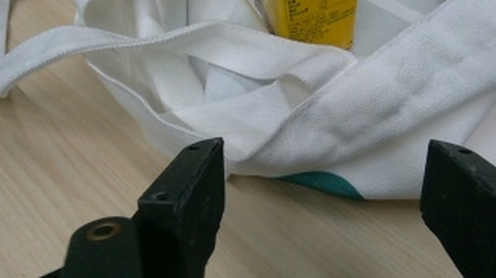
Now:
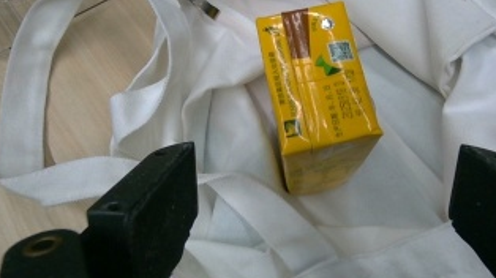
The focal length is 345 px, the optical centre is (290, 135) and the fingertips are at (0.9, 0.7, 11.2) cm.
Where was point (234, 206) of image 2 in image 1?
[228, 66]
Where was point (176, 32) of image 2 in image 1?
out of view
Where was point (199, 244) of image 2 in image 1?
[194, 107]
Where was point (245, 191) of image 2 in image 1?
[237, 46]
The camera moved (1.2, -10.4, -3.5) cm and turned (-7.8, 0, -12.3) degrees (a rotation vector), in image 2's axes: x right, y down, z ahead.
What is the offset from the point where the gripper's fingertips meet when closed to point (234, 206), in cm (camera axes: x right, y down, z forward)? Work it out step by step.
Match in image 1: (228, 66)
Lens distortion: small
Without the rotation = (228, 66) rotated by (7.8, 0, 12.3) degrees = (247, 3)
Parallax in y = 3 - 206 = -203 px
Pixels from centre = 3 - 135 = -132 px
Depth = (focal length * move down - pixels from centre * move ahead) / parallax = (345 * (-10.4) - (-132) * (-3.5)) / (-203) = (-3588 - 462) / (-203) = -4050 / (-203) = 20.0 cm
Right of the camera = (x - centre x) * depth / focal length = (234 - 290) * 20.0 / 345 = -3.2 cm
Down from the camera = (y - centre y) * depth / focal length = (206 - 135) * 20.0 / 345 = 4.1 cm
From the fingertips = (right, down, depth) - fingertips = (-3.2, 4.1, 20.0) - (0.9, 0.7, 11.2) = (-4.1, 3.4, 8.8) cm
If I closed now, would that point be between the fingertips? no
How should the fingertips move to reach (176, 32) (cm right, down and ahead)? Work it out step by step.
Match in image 1: out of view, so can't triangulate
Depth ≈ 19.4 cm
Right of the camera = (x - centre x) * depth / focal length = (176 - 290) * 19.4 / 345 = -6.4 cm
Down from the camera = (y - centre y) * depth / focal length = (32 - 135) * 19.4 / 345 = -5.8 cm
From the fingertips = (right, down, depth) - fingertips = (-6.4, -5.8, 19.4) - (0.9, 0.7, 11.2) = (-7.3, -6.5, 8.2) cm
If I closed now, would that point be between the fingertips? no
